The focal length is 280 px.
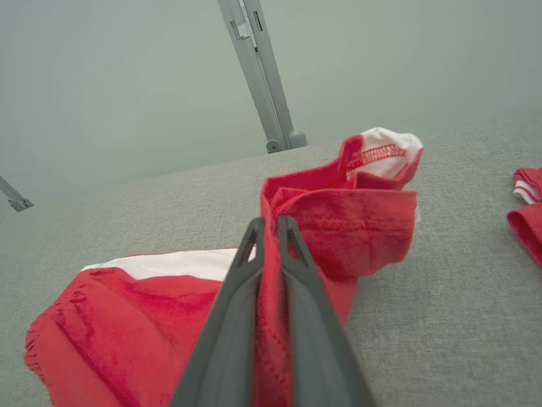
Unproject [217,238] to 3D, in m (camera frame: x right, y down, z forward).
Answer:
(-0.054, 0.035, 0.277)

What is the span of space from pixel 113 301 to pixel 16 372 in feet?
0.487

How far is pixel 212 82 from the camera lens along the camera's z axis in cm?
62.5

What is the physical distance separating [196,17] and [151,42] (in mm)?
119

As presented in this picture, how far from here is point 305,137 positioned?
697 millimetres

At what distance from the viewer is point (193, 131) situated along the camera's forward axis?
2.356 ft

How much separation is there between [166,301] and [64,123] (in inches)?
31.86

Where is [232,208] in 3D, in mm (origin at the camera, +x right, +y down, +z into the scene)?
(-43, 6, 308)

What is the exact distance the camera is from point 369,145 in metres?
0.141

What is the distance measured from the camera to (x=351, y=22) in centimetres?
52.1

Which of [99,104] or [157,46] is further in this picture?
[99,104]

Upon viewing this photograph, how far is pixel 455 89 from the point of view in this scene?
1.874 ft

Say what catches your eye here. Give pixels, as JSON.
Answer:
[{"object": "shorts", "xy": [330, 226]}]

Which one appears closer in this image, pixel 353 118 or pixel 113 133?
pixel 353 118

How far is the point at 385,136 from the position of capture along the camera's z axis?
14.0 cm

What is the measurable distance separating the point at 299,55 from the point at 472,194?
0.466m

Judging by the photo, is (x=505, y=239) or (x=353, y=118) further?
(x=353, y=118)

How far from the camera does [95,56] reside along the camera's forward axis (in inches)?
24.30
